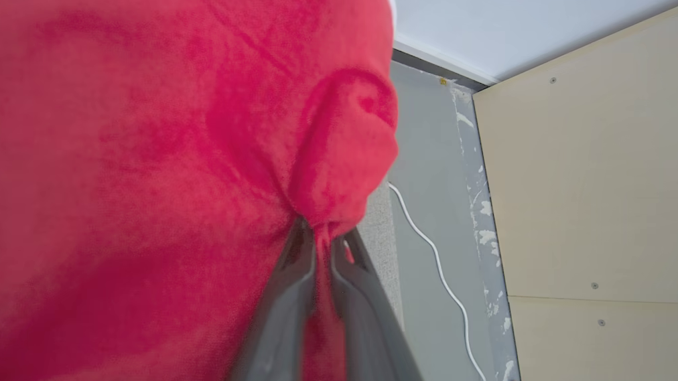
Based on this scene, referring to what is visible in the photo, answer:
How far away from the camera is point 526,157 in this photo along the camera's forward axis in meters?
0.81

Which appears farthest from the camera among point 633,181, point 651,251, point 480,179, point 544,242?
point 480,179

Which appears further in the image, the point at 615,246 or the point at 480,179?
the point at 480,179

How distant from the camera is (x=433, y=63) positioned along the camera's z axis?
712 millimetres

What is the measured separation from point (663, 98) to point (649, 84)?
0.131ft

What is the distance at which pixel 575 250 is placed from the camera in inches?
26.62

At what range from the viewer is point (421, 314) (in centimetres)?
67.2

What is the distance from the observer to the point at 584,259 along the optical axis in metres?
0.66

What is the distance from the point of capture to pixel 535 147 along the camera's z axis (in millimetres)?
798

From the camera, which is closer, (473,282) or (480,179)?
(473,282)

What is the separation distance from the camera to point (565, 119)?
2.475ft

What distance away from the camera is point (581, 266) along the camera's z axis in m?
0.66

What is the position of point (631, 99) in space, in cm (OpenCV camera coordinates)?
(58.3, -18.3, 65.0)

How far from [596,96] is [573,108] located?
47 millimetres

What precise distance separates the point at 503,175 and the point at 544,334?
0.39 meters

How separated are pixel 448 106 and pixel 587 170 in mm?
345

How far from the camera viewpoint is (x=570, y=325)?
0.67 metres

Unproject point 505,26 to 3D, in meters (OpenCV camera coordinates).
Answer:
(0.318, -0.314, 0.640)

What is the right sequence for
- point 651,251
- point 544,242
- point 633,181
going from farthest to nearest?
point 544,242 > point 633,181 > point 651,251

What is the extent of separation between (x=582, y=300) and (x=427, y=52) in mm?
602

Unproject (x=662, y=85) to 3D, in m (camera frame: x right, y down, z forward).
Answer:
(0.624, -0.204, 0.621)

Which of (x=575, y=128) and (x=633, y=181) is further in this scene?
(x=575, y=128)

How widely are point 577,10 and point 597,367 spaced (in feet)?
2.37
